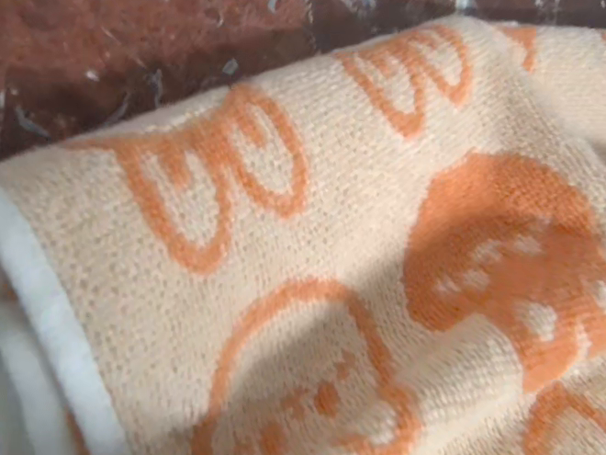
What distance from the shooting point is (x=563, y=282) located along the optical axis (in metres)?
0.15

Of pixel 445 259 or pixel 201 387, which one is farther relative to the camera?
pixel 445 259

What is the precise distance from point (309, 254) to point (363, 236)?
0.050 ft

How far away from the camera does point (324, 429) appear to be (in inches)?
4.55

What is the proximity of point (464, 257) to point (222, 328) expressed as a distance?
6.5 centimetres

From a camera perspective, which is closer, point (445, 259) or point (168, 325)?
point (168, 325)

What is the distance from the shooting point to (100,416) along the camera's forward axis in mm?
94

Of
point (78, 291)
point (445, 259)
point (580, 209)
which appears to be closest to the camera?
point (78, 291)

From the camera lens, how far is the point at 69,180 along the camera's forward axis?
0.10m

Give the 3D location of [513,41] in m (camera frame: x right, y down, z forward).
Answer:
(0.057, -0.048, 0.176)

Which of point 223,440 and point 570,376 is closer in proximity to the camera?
point 223,440

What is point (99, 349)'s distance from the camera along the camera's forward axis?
0.10m

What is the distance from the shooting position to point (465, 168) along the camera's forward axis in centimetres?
15.3

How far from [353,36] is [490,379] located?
0.09m

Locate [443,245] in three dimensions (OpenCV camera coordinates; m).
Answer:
(0.032, 0.004, 0.147)

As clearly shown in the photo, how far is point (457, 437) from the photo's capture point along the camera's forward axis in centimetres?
13.2

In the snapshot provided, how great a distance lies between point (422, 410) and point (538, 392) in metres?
0.04

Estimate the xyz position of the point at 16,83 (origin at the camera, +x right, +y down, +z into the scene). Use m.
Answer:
(-0.054, -0.025, 0.110)

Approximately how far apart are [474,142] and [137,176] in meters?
0.09

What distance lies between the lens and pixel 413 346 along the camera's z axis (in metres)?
0.13

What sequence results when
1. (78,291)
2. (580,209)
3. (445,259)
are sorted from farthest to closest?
(580,209), (445,259), (78,291)

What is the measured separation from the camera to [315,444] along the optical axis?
11.3cm
